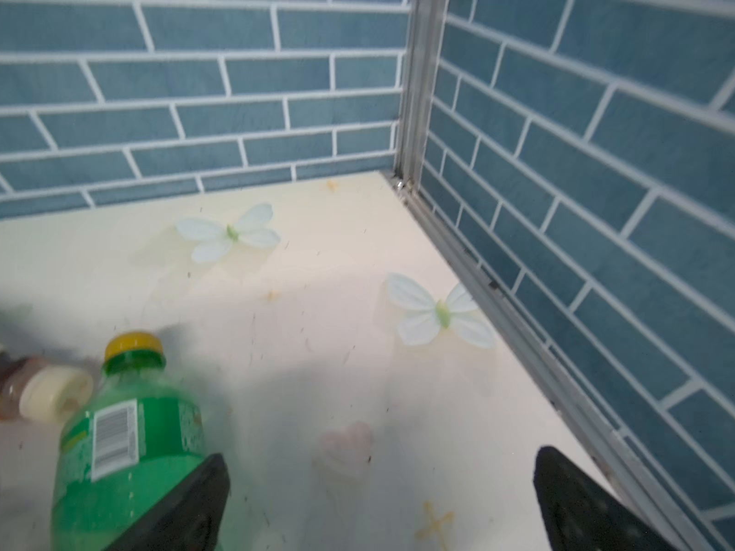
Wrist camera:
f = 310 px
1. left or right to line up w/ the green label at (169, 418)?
left
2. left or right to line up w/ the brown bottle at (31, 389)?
left
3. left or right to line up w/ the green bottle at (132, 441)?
left
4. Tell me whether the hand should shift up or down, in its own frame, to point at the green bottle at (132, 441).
down
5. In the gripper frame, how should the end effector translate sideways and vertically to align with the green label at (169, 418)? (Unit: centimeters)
left by 10.6, down by 4.0
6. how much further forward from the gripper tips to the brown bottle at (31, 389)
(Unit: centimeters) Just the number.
8.4
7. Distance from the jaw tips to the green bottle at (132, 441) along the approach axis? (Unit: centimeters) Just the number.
3.9
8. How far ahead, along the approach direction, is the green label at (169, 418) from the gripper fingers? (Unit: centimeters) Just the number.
5.4
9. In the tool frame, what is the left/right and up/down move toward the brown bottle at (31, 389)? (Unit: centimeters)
left by 21.0, down by 4.9
